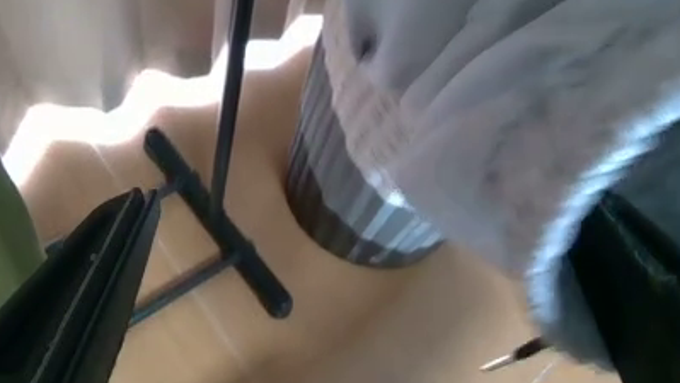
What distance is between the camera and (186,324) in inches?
31.21

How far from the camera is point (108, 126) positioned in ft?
2.972

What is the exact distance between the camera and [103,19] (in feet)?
2.516

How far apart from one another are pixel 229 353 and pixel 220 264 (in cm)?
13.4

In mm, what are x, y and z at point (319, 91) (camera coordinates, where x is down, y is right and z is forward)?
(-124, -26, 698)

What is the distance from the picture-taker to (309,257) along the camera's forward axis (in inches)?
35.68

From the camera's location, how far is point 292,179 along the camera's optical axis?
875 millimetres

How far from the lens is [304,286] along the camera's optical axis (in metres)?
0.878

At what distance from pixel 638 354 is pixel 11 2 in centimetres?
77.2

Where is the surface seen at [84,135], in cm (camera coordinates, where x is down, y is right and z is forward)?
(-9.1, -41.1, 89.1)

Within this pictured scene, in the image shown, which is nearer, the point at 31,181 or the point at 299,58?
the point at 31,181

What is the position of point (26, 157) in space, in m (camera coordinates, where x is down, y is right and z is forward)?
(-0.053, -0.485, 0.849)

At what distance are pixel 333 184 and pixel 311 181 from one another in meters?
0.066

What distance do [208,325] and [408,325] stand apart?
319 mm

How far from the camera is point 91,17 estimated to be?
75.0 centimetres

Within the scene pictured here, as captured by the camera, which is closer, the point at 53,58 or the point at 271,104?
the point at 53,58

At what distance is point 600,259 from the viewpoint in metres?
0.125

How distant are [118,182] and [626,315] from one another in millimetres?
865

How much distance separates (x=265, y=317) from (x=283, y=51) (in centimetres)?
50.7

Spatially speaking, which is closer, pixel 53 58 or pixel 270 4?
pixel 53 58

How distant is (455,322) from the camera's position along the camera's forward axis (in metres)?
0.938
